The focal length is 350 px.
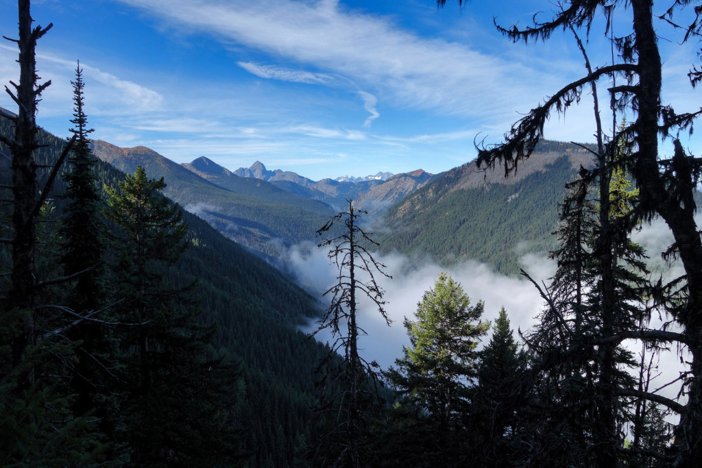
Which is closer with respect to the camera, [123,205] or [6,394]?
[6,394]

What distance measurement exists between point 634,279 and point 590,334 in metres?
8.06

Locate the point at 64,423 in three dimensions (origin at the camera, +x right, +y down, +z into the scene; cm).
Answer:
(-461, 305, 556)

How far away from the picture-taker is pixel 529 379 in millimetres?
4051

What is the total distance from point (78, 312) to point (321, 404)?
25.3ft

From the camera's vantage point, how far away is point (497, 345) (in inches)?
610

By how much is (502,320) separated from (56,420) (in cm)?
1739

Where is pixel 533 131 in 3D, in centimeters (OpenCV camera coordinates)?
(285, -161, 541)

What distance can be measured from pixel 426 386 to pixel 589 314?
1005 centimetres

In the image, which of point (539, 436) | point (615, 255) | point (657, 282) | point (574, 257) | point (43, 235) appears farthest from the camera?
point (43, 235)

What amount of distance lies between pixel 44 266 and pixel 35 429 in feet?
36.3

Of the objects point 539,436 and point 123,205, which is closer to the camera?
point 539,436

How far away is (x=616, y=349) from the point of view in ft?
35.7

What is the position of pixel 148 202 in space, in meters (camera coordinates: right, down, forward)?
(-7.95, -1.24, 13.57)

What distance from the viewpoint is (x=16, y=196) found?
471 cm

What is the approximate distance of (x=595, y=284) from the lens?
44.9 feet

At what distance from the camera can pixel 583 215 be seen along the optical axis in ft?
38.8

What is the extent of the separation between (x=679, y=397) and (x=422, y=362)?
11008 millimetres

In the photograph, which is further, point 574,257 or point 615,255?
point 574,257

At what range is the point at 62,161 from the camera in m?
3.96

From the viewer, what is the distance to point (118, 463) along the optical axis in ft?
25.3

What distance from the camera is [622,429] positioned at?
3.88 m

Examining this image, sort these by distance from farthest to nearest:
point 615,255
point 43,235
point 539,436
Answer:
point 43,235 > point 615,255 > point 539,436
